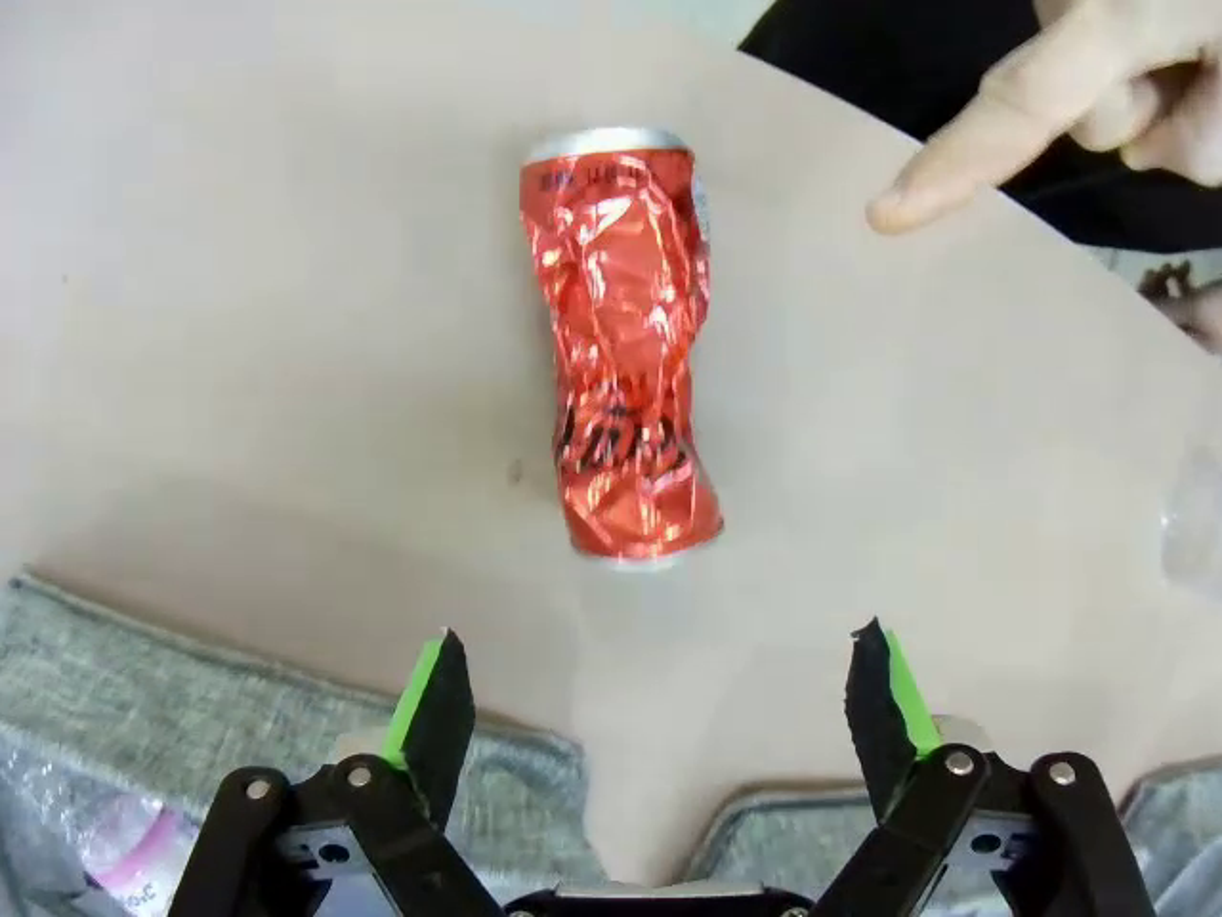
How far does the red can extend at its longest? No need to be exact. Don't use digits. thirteen centimetres
Determine the physical width of the red can. No need to be exact. Don't use digits. four centimetres
